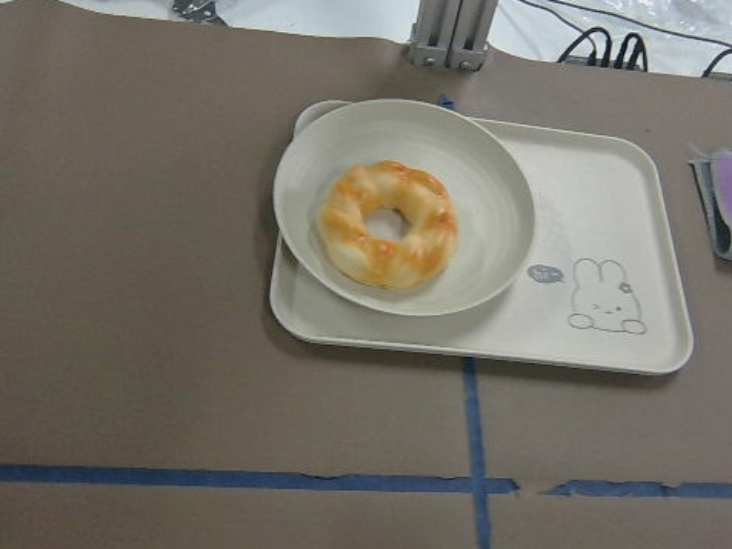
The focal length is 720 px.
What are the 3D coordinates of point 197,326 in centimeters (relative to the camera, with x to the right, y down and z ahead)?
(-11.4, 3.5, 49.4)

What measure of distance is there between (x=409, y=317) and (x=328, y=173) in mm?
134

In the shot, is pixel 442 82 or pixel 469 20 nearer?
pixel 469 20

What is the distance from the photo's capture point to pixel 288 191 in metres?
0.533

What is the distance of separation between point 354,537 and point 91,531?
0.494ft

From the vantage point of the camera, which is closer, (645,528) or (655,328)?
(645,528)

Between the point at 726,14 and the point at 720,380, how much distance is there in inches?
24.48

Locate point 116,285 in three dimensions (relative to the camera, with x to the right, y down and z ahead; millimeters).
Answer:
(-172, 7, 505)

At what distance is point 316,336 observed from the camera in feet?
1.606

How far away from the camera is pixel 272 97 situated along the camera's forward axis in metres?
0.608

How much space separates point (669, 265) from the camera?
55.3cm

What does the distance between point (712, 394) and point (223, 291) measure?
1.174 ft

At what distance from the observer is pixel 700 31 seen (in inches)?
34.86

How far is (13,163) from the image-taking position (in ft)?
1.797

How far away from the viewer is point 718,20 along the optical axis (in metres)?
0.902

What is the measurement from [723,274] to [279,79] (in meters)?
0.406

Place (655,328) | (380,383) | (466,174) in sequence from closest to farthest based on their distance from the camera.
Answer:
(380,383) < (655,328) < (466,174)

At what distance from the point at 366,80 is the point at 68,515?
0.409 metres

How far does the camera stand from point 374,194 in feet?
1.736

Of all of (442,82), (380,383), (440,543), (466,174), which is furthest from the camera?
(442,82)

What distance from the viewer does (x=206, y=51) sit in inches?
24.72

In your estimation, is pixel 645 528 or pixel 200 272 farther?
pixel 200 272

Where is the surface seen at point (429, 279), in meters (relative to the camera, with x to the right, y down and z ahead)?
(0.047, 0.003, 0.521)
